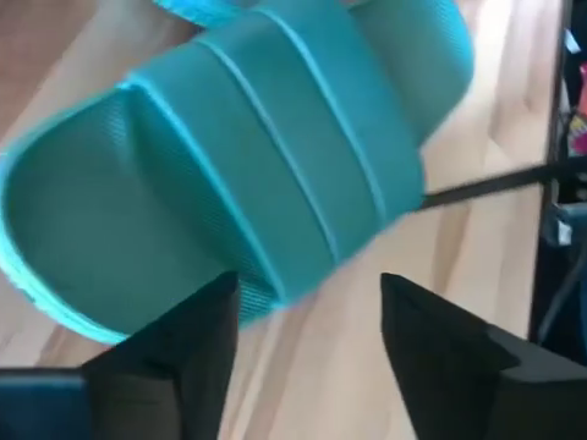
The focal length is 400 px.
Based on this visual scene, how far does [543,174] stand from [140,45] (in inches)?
6.35

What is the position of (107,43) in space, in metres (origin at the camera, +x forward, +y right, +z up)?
(0.155, -0.074, 0.070)

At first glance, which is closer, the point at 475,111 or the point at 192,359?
the point at 192,359

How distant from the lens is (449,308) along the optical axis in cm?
8.3

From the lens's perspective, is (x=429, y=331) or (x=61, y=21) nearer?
(x=429, y=331)

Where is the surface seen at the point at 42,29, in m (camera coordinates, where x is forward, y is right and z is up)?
(0.141, -0.092, 0.070)

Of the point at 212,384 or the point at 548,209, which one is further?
the point at 548,209

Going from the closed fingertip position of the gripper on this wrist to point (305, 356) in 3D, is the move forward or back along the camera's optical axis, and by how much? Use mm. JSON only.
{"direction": "forward", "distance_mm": 83}

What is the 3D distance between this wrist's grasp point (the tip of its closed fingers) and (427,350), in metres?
0.04

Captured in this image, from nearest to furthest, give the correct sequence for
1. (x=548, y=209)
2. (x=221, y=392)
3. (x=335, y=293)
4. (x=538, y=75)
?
(x=221, y=392) < (x=335, y=293) < (x=548, y=209) < (x=538, y=75)

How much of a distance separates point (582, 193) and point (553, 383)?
369 millimetres

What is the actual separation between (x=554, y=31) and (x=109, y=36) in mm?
491

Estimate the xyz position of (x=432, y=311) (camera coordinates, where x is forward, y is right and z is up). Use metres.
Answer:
(0.081, 0.028, -0.019)

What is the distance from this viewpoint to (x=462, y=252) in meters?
0.29

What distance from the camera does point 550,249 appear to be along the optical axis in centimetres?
36.3

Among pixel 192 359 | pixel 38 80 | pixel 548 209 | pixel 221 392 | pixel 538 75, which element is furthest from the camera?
pixel 538 75

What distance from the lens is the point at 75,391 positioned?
3.3 cm

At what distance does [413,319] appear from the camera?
0.08 m

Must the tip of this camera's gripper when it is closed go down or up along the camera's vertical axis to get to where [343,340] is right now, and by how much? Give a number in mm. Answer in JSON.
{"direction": "down", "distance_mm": 43}

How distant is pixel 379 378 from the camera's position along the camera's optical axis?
0.22 meters

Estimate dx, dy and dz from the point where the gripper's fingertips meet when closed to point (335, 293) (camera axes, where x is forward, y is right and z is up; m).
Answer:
(0.100, 0.016, -0.019)

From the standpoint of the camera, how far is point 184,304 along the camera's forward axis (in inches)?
3.13

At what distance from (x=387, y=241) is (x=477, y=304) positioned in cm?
10.5

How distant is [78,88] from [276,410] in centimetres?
15.9

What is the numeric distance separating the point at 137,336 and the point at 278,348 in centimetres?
12.7

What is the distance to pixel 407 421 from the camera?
23.0 cm

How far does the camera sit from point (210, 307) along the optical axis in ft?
0.26
